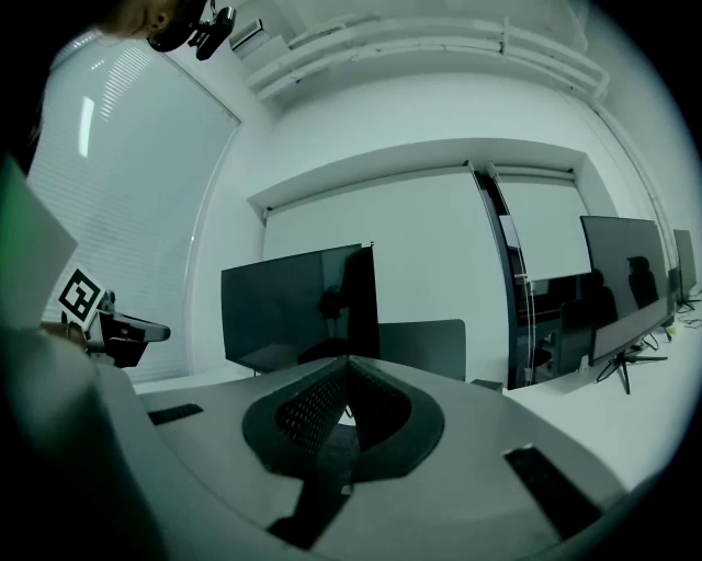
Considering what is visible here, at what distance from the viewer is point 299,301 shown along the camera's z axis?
427 millimetres

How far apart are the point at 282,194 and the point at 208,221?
457 millimetres

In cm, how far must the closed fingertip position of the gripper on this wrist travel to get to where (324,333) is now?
30.7

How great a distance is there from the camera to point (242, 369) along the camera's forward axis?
67.5 centimetres

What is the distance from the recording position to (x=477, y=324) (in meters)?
0.549

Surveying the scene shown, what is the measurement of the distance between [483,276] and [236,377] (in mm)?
1137

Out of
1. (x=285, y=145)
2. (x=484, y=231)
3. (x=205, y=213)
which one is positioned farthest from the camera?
(x=285, y=145)

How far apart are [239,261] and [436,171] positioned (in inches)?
46.63

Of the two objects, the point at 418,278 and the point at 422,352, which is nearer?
the point at 422,352

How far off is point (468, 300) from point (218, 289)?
1166mm

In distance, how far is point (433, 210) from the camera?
68.0 cm

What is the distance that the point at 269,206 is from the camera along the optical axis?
3.345 feet

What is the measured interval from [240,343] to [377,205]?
0.839 metres

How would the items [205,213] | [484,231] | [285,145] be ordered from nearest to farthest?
[484,231]
[205,213]
[285,145]

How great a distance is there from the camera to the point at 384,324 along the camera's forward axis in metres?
0.487

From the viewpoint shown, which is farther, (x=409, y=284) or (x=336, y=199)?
(x=336, y=199)

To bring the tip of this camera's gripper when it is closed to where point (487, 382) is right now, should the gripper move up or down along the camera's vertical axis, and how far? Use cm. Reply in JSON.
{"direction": "down", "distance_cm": 22.9}

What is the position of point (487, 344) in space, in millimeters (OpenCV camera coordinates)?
(539, 261, 521)

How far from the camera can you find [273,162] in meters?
0.907

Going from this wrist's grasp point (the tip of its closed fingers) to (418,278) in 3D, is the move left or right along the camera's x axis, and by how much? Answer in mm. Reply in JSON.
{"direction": "right", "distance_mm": 285}

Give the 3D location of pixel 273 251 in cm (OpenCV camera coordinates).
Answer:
(-47.5, -16.7, 95.3)

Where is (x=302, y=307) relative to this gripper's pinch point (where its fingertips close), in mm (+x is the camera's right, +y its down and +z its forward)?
(-122, 22, 316)

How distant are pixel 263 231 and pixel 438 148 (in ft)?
3.772

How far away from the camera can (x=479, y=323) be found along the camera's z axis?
21.51 inches

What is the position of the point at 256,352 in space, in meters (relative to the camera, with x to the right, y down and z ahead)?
(-0.313, 0.242, 0.476)

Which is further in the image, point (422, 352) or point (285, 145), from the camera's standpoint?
point (285, 145)

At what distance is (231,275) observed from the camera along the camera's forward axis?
21.50 inches
